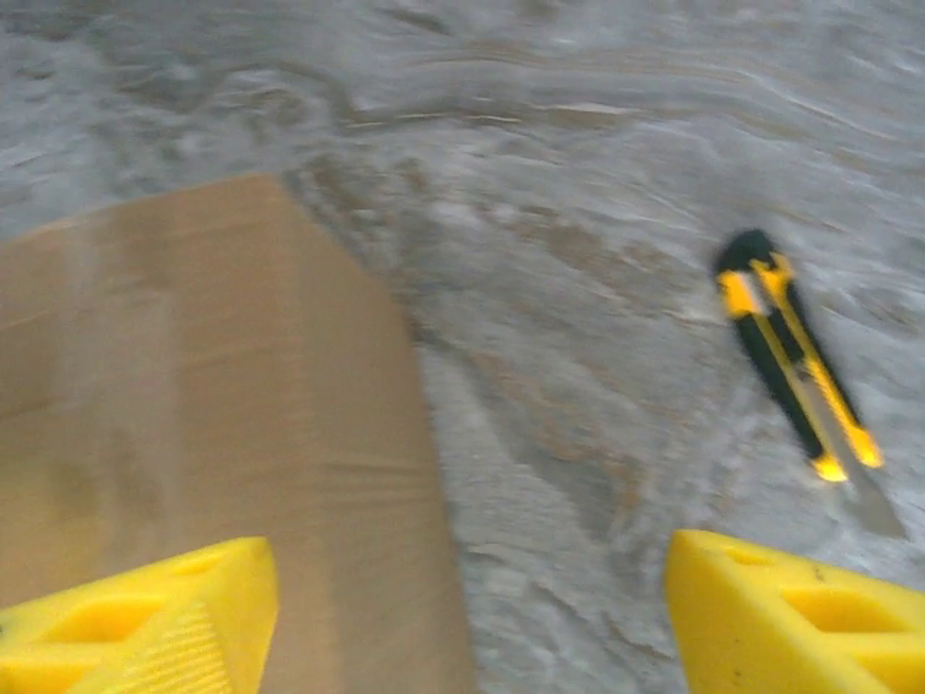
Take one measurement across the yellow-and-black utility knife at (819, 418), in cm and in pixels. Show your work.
Physical size ≈ 17.4 cm
Edge pixels: (733, 235), (873, 530)
Size in the image = √((873 − 733)² + (530 − 235)²) = 327 px
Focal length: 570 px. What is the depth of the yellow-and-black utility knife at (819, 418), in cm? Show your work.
Distance = focal length × physical size / size in the image = 570 × 17.4 / 327 = 30.3 cm
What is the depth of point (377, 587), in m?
0.204
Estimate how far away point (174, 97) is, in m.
0.437
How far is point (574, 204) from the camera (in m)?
0.363
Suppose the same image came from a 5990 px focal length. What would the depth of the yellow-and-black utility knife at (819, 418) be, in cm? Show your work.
Distance = focal length × physical size / size in the image = 5990 × 17.4 / 327 = 318.7 cm
